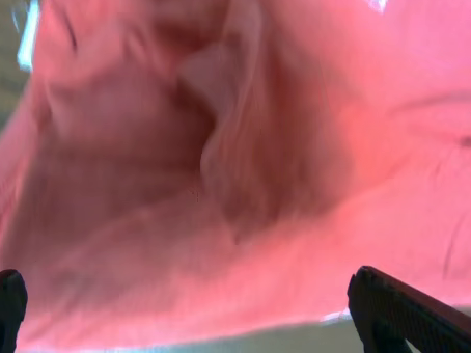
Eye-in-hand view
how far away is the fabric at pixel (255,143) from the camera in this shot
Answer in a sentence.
From where the picture was taken, the fabric is about 0.185 meters away.
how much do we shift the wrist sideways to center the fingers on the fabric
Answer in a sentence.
In the left-right direction, the fabric is displaced from the claw by 0.038 meters right.
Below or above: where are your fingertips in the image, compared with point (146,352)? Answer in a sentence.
The fingertips appear above point (146,352) in the image.
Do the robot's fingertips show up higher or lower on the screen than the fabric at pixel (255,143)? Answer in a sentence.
In the picture, the robot's fingertips appear lower than the fabric at pixel (255,143).
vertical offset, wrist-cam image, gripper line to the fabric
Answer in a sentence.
In the end effector frame, the vertical misalignment between the approach axis and the fabric is 0.002 meters up.
